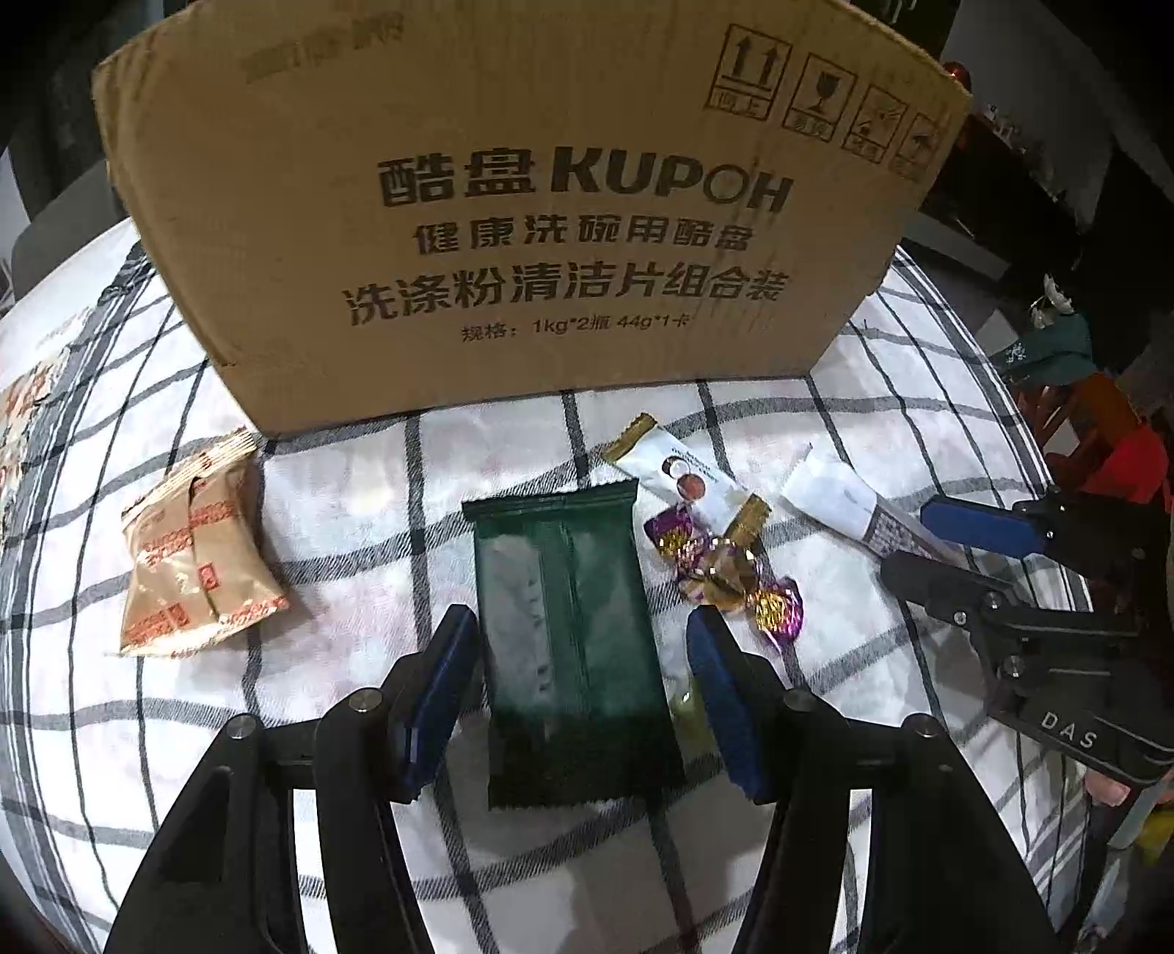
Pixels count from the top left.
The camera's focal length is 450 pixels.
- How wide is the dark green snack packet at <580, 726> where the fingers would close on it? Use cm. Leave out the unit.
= 4.6
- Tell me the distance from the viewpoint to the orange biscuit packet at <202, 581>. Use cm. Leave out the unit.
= 9.0
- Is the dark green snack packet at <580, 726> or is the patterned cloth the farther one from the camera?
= patterned cloth
